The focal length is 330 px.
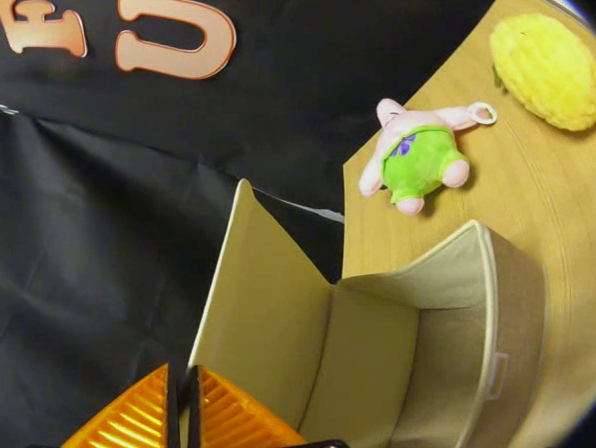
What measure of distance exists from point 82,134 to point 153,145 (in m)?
0.258

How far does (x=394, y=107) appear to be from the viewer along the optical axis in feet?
1.887

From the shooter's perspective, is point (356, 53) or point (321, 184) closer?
point (356, 53)

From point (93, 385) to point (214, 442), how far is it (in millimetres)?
771

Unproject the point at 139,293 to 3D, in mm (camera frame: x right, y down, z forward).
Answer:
(-404, 212, 761)

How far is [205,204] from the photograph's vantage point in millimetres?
996

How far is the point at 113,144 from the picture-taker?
0.926 m

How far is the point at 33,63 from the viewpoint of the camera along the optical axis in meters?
0.653

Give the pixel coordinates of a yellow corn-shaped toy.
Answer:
(546, 70)

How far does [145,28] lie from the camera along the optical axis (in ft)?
1.945

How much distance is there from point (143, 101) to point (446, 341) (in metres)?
0.971

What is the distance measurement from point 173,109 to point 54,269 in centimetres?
62.7

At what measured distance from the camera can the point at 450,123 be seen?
455mm

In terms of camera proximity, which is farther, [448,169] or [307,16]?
[307,16]

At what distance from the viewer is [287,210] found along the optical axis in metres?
1.101

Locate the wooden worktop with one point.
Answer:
(574, 188)

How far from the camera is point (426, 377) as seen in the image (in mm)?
342

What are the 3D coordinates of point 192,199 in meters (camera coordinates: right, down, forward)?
(-0.327, -0.090, 0.983)

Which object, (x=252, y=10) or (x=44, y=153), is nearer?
(x=252, y=10)
